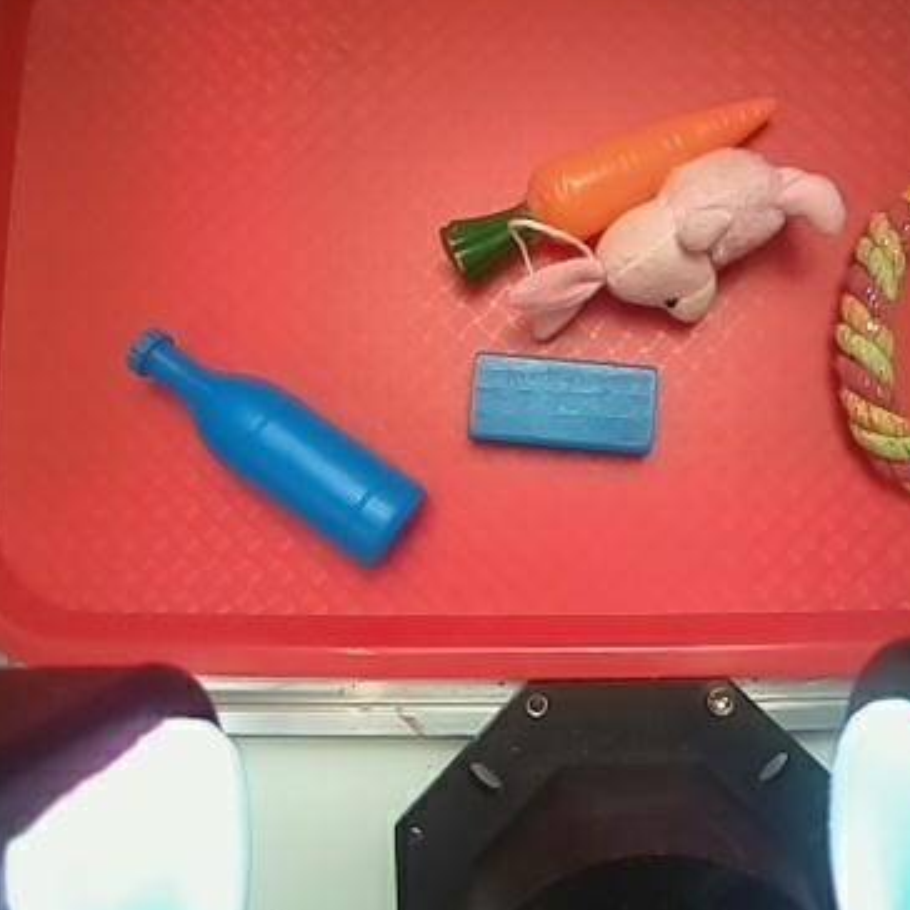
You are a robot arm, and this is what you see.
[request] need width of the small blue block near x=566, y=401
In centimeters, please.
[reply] 3.3 centimeters
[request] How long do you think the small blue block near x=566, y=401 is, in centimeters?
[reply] 7.0 centimeters
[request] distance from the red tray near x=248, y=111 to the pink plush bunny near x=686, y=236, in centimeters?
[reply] 18.4 centimeters
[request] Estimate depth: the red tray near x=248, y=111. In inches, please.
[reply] 13.1 inches
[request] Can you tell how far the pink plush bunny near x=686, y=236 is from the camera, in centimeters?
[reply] 29.1 centimeters
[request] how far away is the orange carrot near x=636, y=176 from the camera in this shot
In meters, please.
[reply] 0.304 meters
